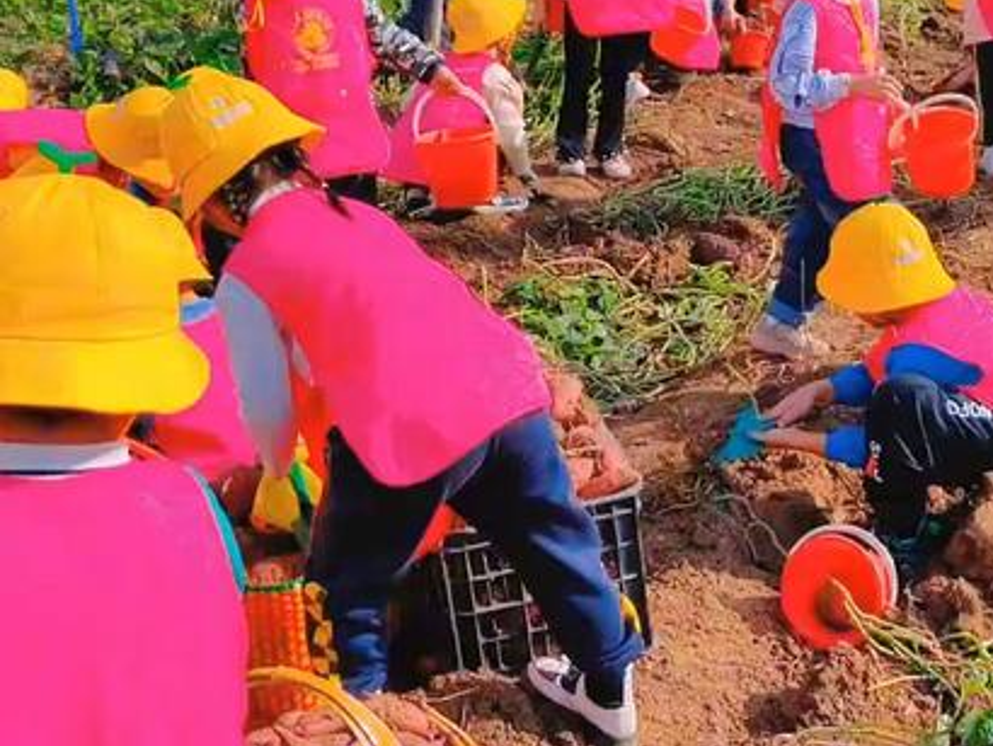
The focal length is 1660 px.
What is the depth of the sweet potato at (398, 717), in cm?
279.9
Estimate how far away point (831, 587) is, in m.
3.490
